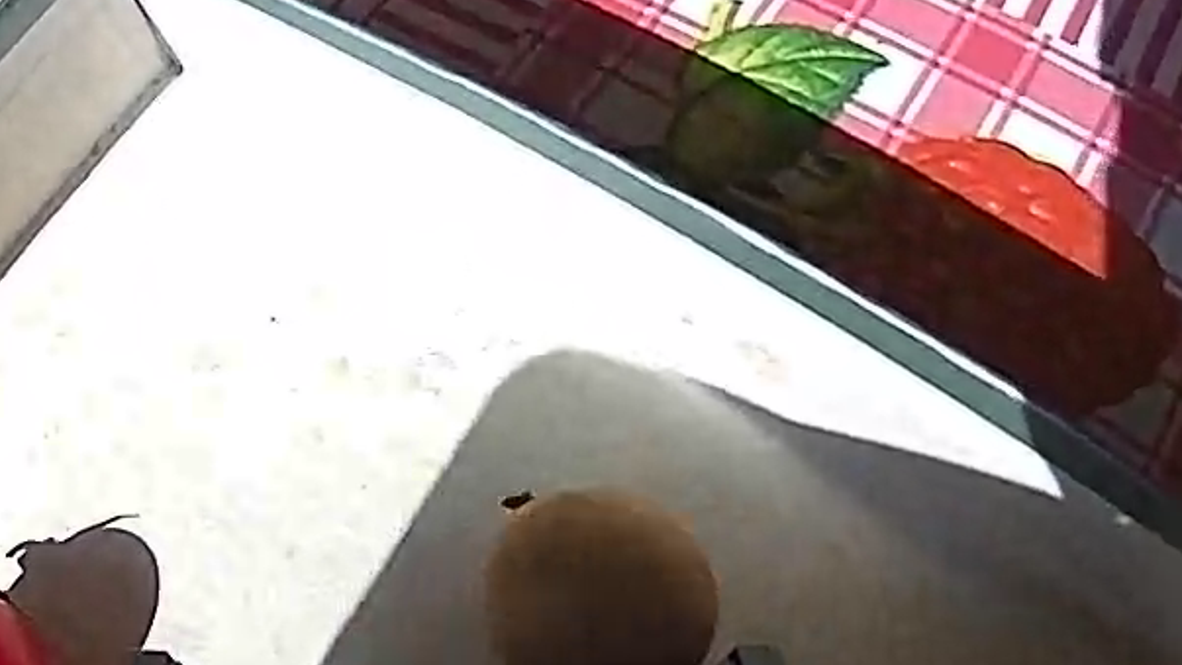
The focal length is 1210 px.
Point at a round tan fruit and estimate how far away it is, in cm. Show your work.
Location: (598, 581)
Endpoints: (485, 601), (718, 601)
Span in the image = 718 − 485 = 233 px
Real span ≈ 2.7 cm
Distance from the camera = focal length × real span ÷ span in the image = 1210 × 2.7 ÷ 233 = 14.0 cm
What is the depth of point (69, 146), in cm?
18.5
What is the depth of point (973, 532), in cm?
13.1
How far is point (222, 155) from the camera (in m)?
0.181
